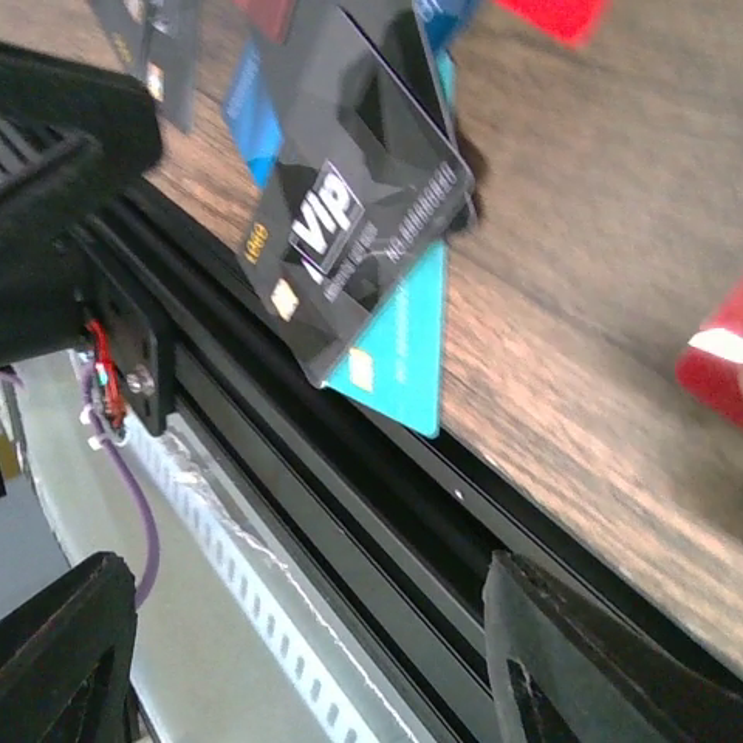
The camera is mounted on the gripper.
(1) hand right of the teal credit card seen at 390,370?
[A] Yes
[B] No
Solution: B
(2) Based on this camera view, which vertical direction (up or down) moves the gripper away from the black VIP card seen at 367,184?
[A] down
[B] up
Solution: A
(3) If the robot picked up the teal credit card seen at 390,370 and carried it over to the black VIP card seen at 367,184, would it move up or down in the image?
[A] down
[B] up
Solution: B
